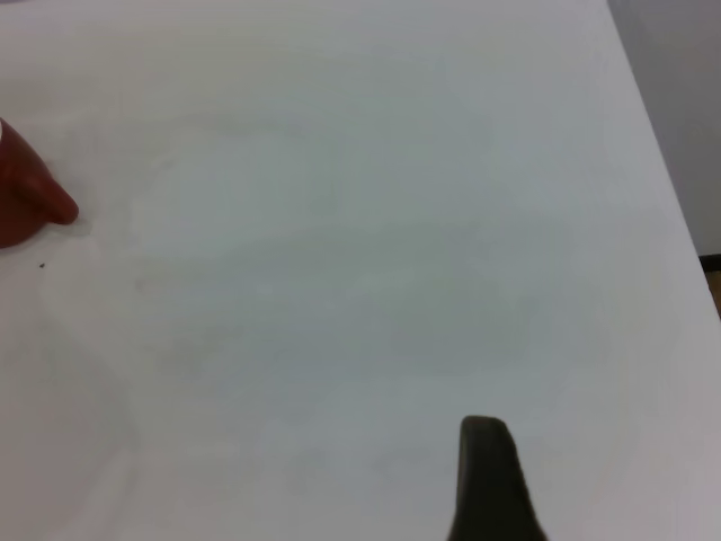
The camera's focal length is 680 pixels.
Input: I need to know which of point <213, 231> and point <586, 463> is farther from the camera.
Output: point <213, 231>
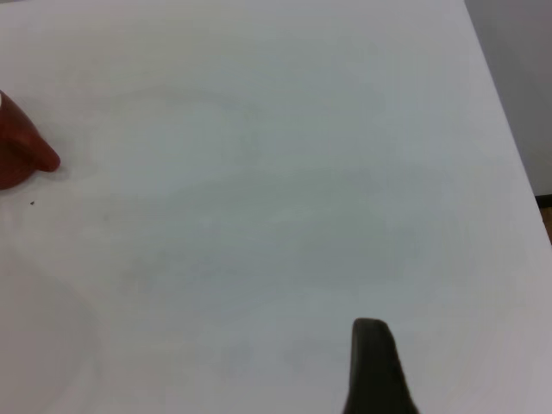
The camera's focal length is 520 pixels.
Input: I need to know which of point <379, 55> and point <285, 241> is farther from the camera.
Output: point <379, 55>
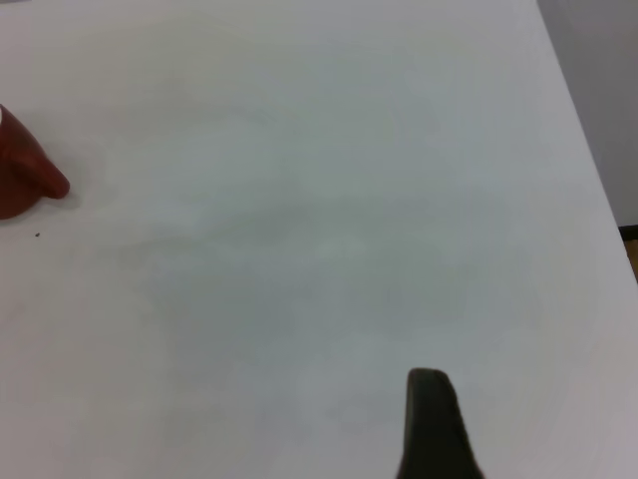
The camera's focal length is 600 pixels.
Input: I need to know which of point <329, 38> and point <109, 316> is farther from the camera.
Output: point <329, 38>
